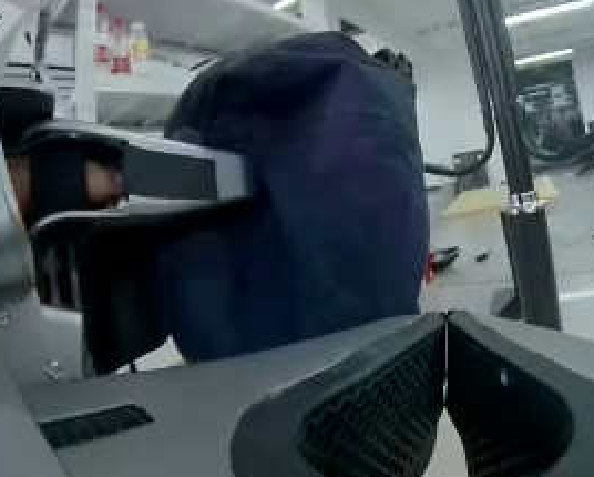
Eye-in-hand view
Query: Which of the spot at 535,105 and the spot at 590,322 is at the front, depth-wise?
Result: spot at 590,322
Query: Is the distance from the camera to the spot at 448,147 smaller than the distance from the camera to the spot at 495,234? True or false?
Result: false
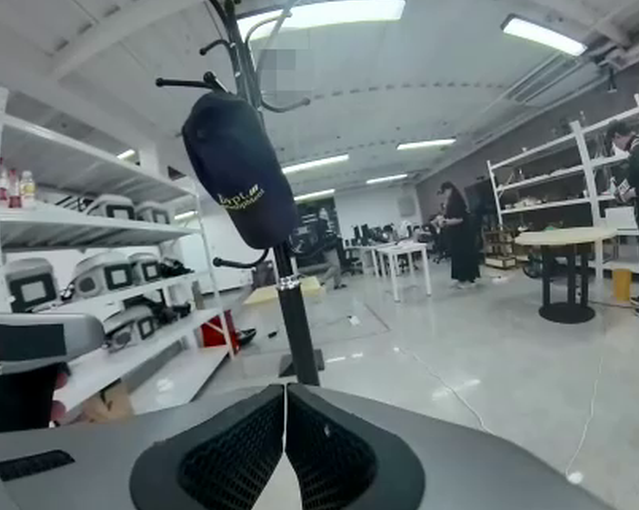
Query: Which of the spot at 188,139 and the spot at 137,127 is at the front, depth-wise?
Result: spot at 188,139
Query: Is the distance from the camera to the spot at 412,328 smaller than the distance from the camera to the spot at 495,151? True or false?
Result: true
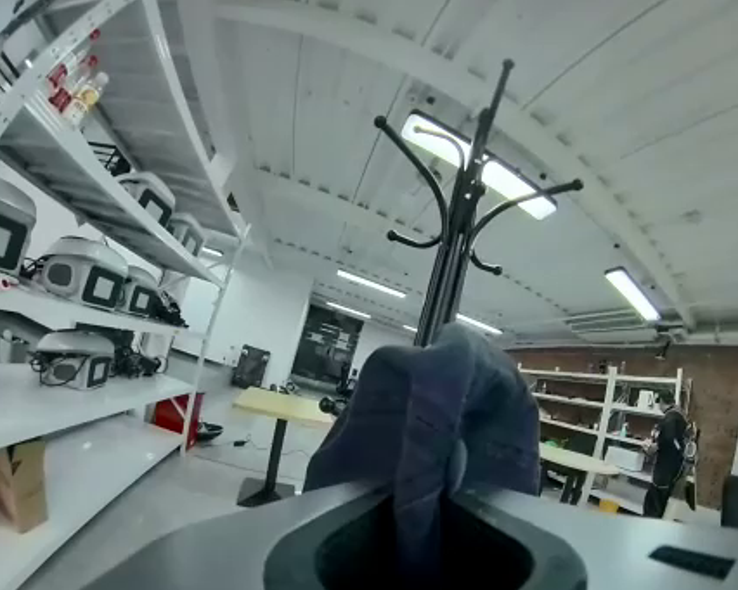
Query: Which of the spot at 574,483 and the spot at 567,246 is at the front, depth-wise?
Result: spot at 574,483
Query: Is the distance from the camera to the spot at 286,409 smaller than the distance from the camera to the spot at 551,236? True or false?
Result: true
